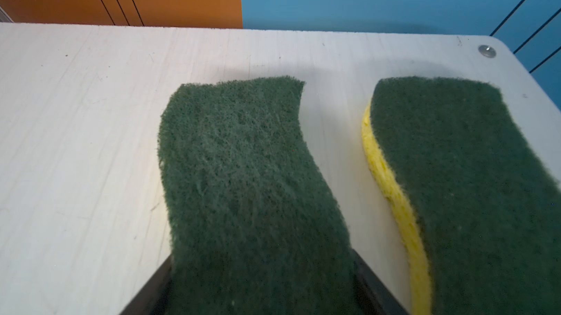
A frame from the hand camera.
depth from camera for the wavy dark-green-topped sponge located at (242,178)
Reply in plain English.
I'd say 9.4 cm.
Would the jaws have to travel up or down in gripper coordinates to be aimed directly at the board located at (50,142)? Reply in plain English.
To aim directly at the board located at (50,142), the end effector must shift, in its own frame, up.
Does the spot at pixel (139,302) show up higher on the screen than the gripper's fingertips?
No.
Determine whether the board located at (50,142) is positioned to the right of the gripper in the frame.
No.
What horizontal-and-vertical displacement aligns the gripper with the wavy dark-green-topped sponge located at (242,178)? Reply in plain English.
0.9 cm left and 2.8 cm up to line up with the wavy dark-green-topped sponge located at (242,178).
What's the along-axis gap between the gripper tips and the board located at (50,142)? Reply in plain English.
Roughly 5.1 cm ahead of the tips.
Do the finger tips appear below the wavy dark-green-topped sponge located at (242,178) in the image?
Yes.
